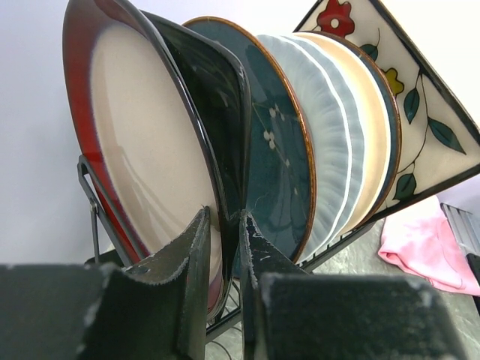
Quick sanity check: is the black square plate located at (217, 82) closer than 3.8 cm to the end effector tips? No
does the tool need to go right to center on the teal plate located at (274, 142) Yes
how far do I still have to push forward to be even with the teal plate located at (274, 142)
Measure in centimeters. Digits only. 6.2
